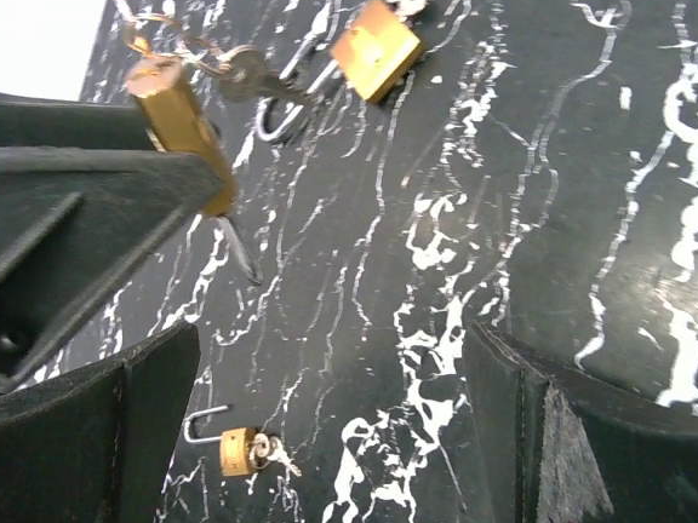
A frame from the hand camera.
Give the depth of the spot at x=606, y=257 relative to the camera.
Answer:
~204 mm
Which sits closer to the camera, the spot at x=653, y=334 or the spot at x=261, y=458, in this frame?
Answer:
the spot at x=653, y=334
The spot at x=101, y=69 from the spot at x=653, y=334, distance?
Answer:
~643 mm
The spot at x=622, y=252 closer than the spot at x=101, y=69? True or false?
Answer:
true
